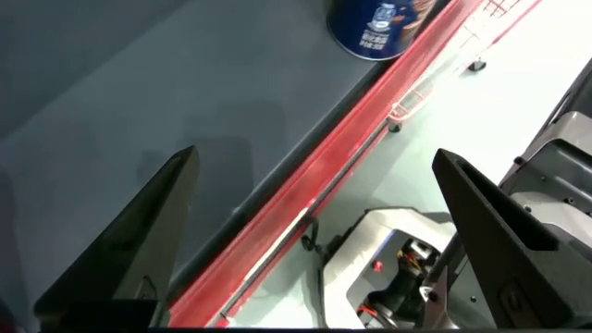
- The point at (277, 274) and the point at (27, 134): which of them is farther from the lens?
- The point at (277, 274).
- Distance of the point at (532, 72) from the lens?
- 141.7cm.
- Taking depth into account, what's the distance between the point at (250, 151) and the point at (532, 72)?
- 174.5cm.
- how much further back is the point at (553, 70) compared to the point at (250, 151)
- 123.8cm.
